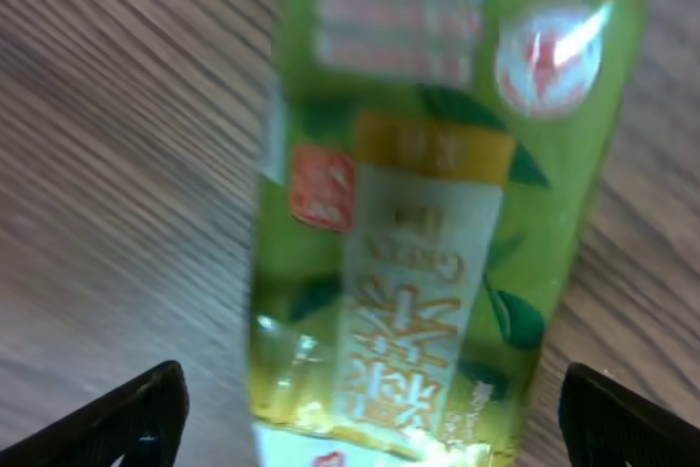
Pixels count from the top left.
Exercise: find the lateral displacement from the fingertips to the pale green packet at pixel column 445, row 105. Use a full sentence.
Answer: The horizontal offset in the image from the tool tip to the pale green packet at pixel column 445, row 105 is 1.3 cm right.
If I want the jaws centered on the pale green packet at pixel column 445, row 105 vertically in the wrist view, how far up or down do I go? Use a full sentence.
Answer: According to the wrist camera, the pale green packet at pixel column 445, row 105 sits relative to the claw's center line at 6.1 cm up.
